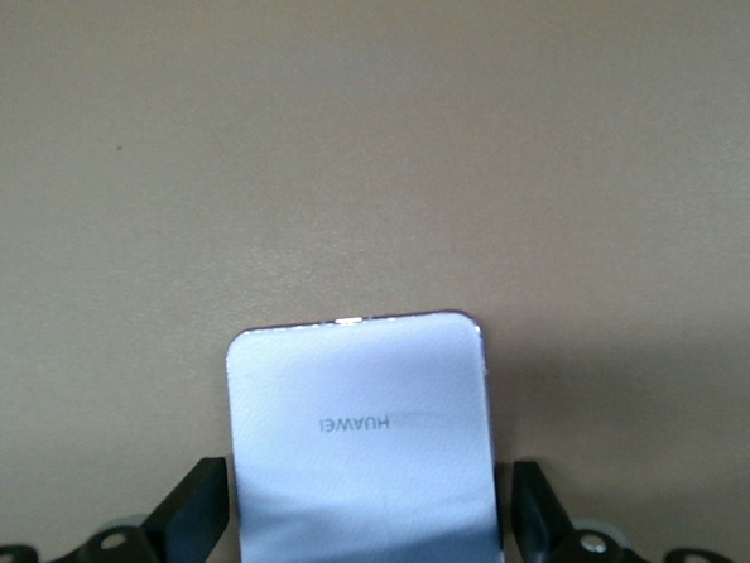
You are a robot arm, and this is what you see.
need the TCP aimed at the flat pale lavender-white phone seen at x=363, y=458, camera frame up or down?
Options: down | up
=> up
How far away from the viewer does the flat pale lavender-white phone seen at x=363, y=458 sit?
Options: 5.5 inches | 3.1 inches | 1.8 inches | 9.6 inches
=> 5.5 inches
